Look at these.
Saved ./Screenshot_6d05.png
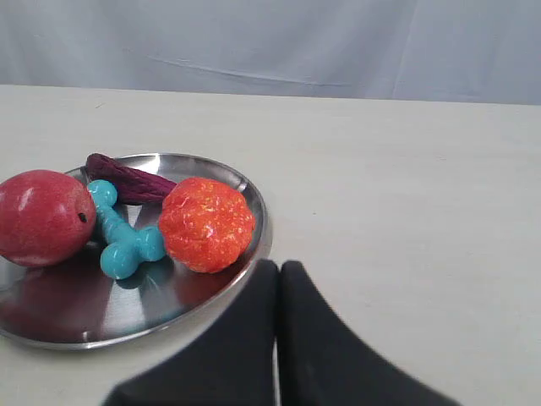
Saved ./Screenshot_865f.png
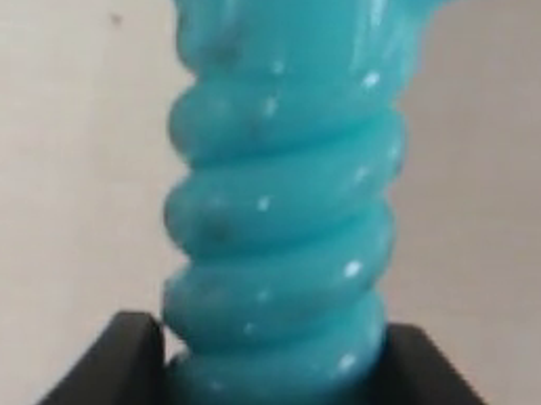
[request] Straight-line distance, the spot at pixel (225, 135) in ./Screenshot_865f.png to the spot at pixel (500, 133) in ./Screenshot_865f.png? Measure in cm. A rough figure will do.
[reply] Approximately 13 cm
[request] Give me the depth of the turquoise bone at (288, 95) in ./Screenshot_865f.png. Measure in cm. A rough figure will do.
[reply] Approximately 10 cm
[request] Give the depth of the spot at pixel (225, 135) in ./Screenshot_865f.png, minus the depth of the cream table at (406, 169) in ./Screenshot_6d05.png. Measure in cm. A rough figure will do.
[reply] -40 cm
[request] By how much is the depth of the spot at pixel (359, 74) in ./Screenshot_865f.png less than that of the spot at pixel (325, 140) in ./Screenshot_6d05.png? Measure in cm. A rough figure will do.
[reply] 46 cm
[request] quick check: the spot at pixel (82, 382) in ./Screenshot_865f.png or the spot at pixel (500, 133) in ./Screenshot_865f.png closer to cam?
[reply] The spot at pixel (82, 382) in ./Screenshot_865f.png
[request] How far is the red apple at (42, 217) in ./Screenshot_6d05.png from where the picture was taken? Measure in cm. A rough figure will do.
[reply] Approximately 32 cm
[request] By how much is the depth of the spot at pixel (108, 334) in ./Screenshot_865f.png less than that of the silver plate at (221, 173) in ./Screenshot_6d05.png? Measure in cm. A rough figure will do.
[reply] 36 cm
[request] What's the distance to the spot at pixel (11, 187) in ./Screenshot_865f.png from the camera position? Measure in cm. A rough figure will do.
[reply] Approximately 21 cm
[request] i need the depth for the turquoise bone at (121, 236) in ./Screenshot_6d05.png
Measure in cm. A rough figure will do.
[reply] Approximately 36 cm
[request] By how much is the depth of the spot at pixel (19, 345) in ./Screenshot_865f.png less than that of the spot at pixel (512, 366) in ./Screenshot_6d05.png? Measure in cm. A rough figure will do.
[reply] 7 cm
